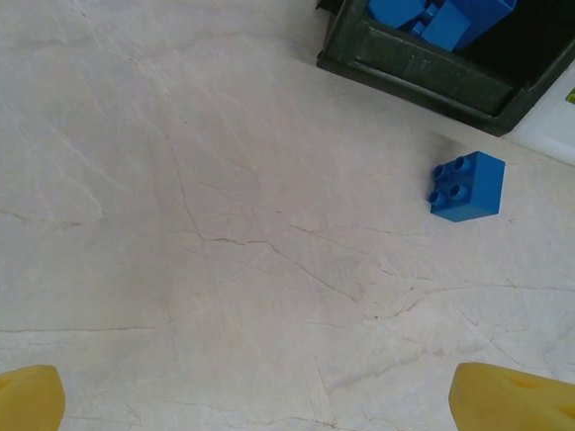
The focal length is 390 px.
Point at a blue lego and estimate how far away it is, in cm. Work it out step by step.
Pixel: (466, 193)
Edges: (461, 220), (470, 154)
Size in pixels = sqrt((470 - 461)^2 + (220 - 154)^2) = 67 px
True size ≈ 3.8 cm
Distance from the camera = focal length * true size / size in pixels = 390 * 3.8 / 67 = 22.1 cm
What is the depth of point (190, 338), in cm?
18.9
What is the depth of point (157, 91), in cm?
19.8
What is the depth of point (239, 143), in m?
0.207
